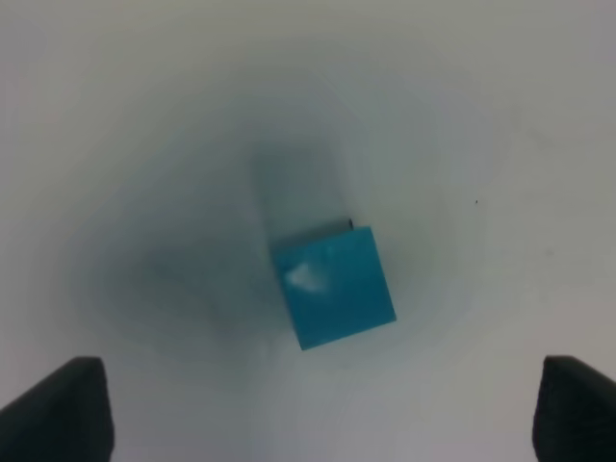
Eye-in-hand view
Measured across, the blue block located at (332,278) comes to 3.9 cm.
Along the camera's viewing axis, the blue block located at (332,278) is 23.0 cm out.
